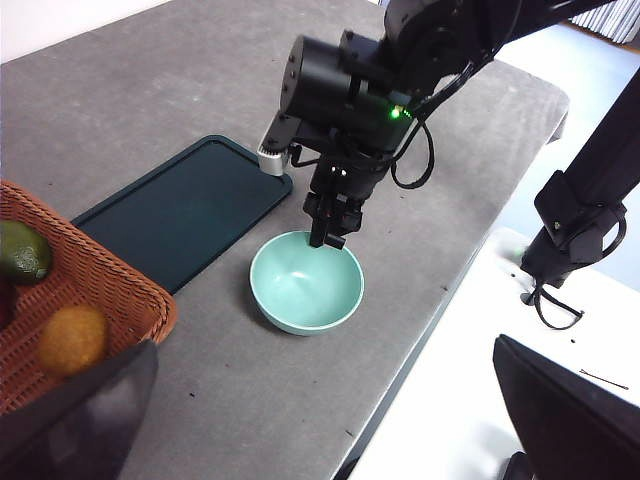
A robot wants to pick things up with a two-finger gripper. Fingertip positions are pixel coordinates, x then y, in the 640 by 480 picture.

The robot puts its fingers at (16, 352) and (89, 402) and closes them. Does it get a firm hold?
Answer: No

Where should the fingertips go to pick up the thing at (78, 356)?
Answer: [[30, 374], [121, 322]]

